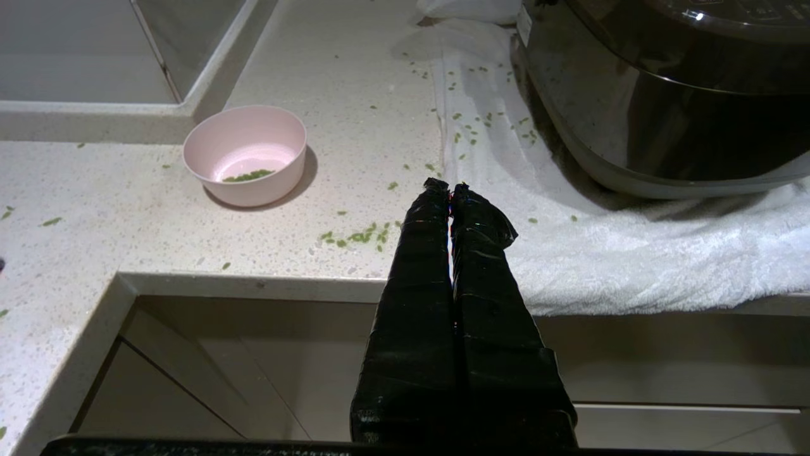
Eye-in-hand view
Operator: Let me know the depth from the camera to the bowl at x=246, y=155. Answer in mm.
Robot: 451 millimetres
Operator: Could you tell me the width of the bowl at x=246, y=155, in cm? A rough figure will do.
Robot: 12 centimetres
